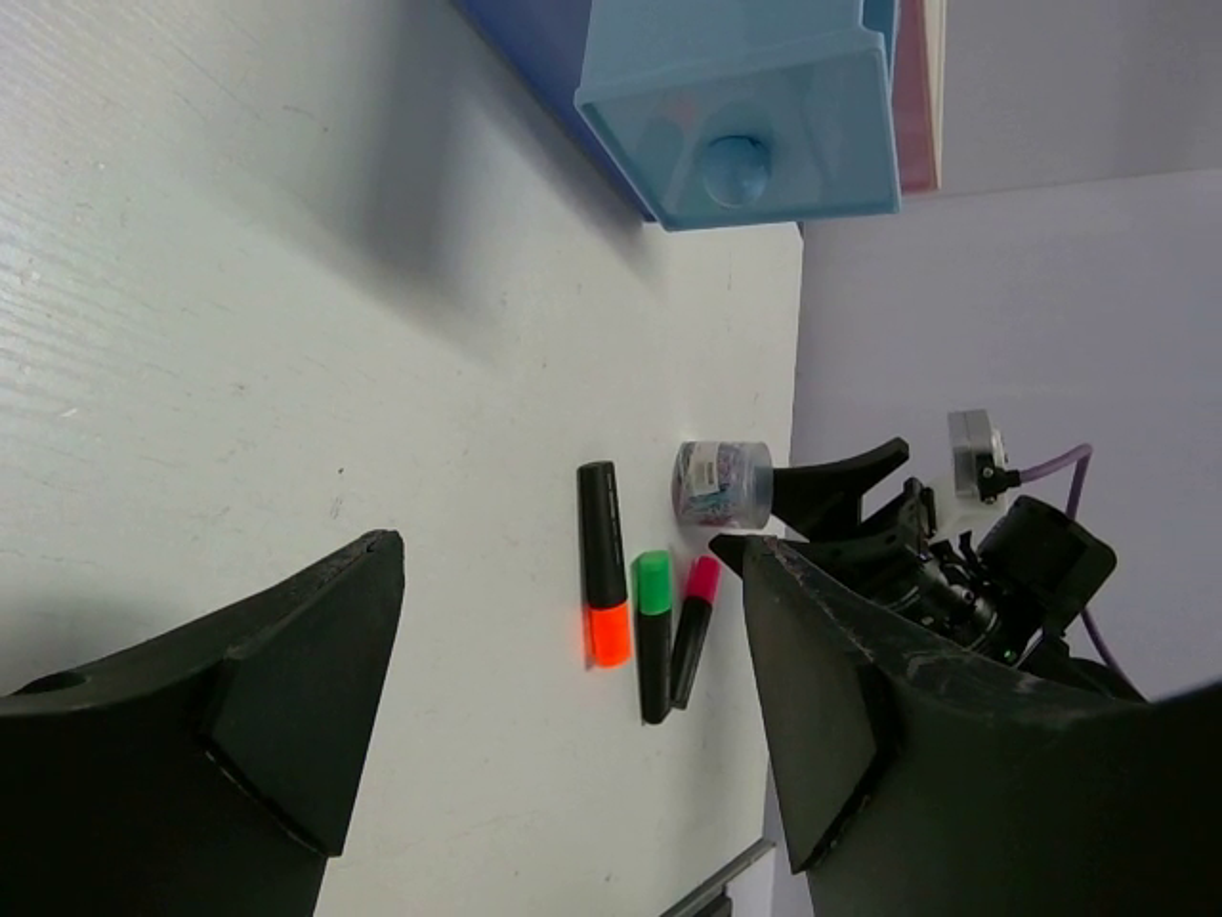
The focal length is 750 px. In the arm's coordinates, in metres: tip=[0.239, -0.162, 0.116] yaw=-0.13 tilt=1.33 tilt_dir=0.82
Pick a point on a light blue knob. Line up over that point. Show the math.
Light blue knob: pixel (736, 163)
Going straight down, the gripper lands at: (206, 535)
Gap right in the image ≈ 0.066 m
Gap up in the image ≈ 0.100 m
Image right, in the arm's axes = (cos(yaw), sin(yaw)) = (cos(-0.13), sin(-0.13)) = (0.992, -0.130)
Image up, in the arm's axes = (-sin(yaw), cos(yaw)) = (0.130, 0.992)
Move = gap right * image right + gap up * image up = 0.066 * (0.992, -0.130) + 0.100 * (0.130, 0.992) = (0.078, 0.091) m
New position = tip + move = (0.239, -0.162) + (0.078, 0.091) = (0.317, -0.071) m
Distance to move = sqrt(0.078^2 + 0.091^2) = 0.120 m
Already lined up (within 0.02 m)? 0.120 >= 0.02, so no
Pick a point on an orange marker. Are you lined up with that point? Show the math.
Orange marker: pixel (604, 581)
Going straight down, the gripper lands at: (206, 535)
Gap right in the image ≈ 0.217 m
Gap up in the image ≈ -0.036 m
Image right, in the arm's axes = (cos(yaw), sin(yaw)) = (cos(-0.13), sin(-0.13)) = (0.992, -0.130)
Image up, in the arm's axes = (-sin(yaw), cos(yaw)) = (0.130, 0.992)
Move = gap right * image right + gap up * image up = 0.217 * (0.992, -0.130) + (-0.036) * (0.130, 0.992) = (0.211, -0.064) m
New position = tip + move = (0.239, -0.162) + (0.211, -0.064) = (0.450, -0.226) m
Distance to move = sqrt(0.211^2 + (-0.064)^2) = 0.220 m
Lined up (within 0.02 m)? 0.220 >= 0.02, so no
